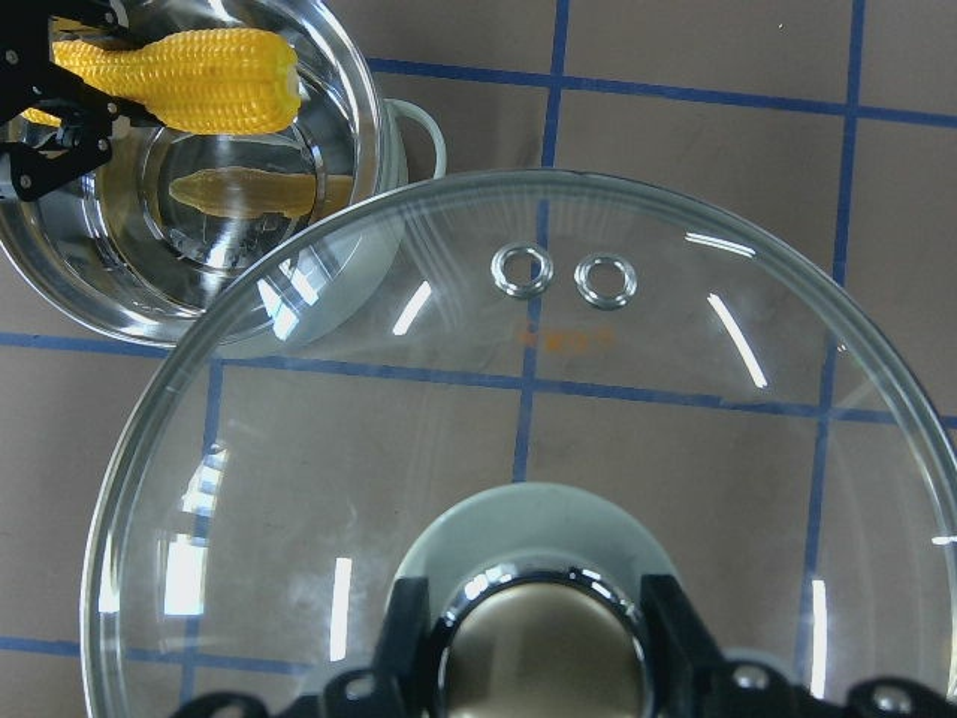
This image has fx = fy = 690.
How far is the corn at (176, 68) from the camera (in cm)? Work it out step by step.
Real size ≈ 4.8 cm
Edges: (176, 33), (176, 127)
Size in the image = 127 - 33 = 94 px
Distance = focal length · real size / size in the image = 690 · 4.8 / 94 = 35.2 cm
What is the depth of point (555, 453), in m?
0.526
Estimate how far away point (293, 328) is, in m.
0.234
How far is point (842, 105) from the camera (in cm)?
54.0
